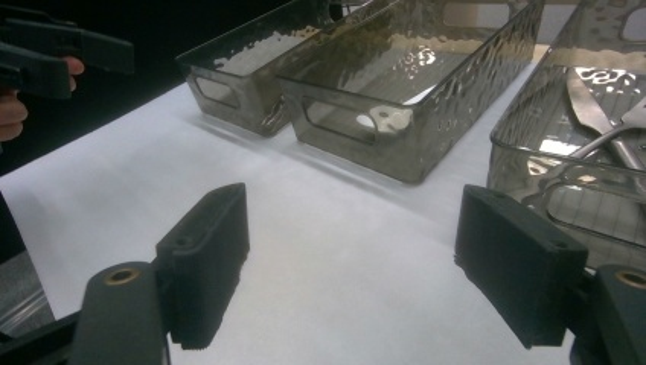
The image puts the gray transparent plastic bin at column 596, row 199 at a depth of 17.1cm.
